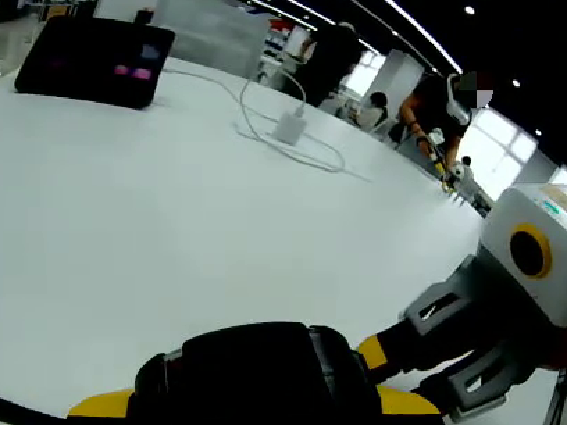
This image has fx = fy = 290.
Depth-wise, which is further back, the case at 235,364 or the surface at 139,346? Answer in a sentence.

Between the surface at 139,346 and the case at 235,364, the one that lies farther from the camera is the surface at 139,346.

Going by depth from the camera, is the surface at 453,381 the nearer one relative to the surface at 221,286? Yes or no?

yes

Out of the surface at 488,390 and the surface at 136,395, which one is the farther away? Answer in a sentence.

Of the two, the surface at 488,390 and the surface at 136,395, the farther is the surface at 488,390.

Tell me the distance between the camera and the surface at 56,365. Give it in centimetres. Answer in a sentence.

The picture puts the surface at 56,365 at a depth of 9.5 cm.

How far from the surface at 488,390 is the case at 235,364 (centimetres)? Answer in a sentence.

The distance from the case at 235,364 to the surface at 488,390 is 13.1 cm.

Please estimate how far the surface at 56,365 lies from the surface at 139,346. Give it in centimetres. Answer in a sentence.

The Euclidean distance from the surface at 56,365 to the surface at 139,346 measures 4.8 cm.

